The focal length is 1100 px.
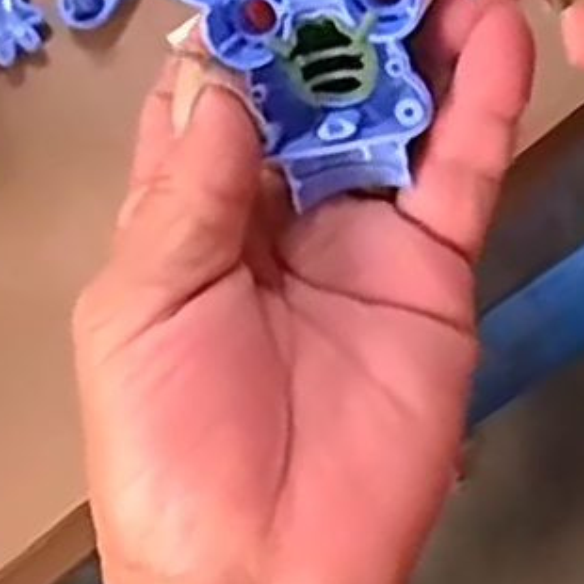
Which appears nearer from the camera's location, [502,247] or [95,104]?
[95,104]

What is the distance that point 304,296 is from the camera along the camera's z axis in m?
0.225

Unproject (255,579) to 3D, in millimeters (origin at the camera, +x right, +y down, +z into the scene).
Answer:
(-6, 49, 199)

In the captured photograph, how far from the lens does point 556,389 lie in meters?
0.701

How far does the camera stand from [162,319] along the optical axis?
20.0 centimetres

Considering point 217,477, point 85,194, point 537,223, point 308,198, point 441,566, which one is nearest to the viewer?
point 217,477

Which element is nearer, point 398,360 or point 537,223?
point 398,360

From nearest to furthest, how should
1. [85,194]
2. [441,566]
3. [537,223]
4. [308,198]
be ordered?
[308,198], [85,194], [537,223], [441,566]

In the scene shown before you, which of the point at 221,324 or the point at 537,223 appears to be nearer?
the point at 221,324

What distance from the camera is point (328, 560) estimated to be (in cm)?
20.2

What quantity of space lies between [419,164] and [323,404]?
0.161 feet

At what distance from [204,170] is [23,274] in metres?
0.087

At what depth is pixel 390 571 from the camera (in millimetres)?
206

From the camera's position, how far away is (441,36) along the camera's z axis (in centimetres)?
21.0

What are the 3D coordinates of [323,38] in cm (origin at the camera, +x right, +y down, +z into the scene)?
(0.6, -4.9, 21.1)

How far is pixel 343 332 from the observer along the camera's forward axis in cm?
21.5

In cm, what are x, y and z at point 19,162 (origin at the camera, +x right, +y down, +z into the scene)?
(-6.7, -3.2, 27.3)

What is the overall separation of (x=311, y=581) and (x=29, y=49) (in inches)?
5.94

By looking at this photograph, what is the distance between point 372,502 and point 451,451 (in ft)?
0.062

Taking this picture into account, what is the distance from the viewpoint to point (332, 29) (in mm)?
211

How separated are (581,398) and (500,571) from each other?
11.5 cm

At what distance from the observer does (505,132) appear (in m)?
0.212
